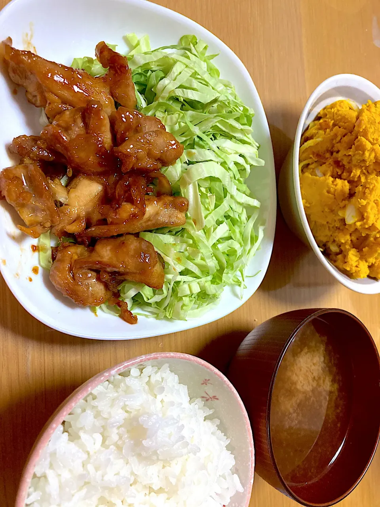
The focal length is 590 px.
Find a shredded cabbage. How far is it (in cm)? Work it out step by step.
Pixel: (196, 177)
Edge pixels: (184, 35), (206, 309)
Size in the image = √((206 - 184)² + (309 - 35)²) = 275 px
Real size ≈ 16.9 cm
Depth = focal length × real size / size in the image = 590 × 16.9 / 275 = 36.3 cm
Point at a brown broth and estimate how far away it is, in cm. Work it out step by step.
Pixel: (311, 404)
Edge pixels: (300, 485), (320, 319)
Size in the image = √((320 - 300)² + (485 - 319)²) = 167 px
Real size ≈ 10.4 cm
Depth = focal length × real size / size in the image = 590 × 10.4 / 167 = 36.7 cm
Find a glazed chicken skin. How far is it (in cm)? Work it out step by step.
Pixel: (145, 222)
Edge pixels: (84, 233), (187, 205)
Size in the image = √((187 - 84)² + (233 - 205)²) = 107 px
Real size ≈ 6.1 cm
Depth = focal length × real size / size in the image = 590 × 6.1 / 107 = 33.6 cm
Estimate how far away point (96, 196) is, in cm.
33.1
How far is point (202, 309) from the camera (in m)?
0.37
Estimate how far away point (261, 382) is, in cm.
33.7
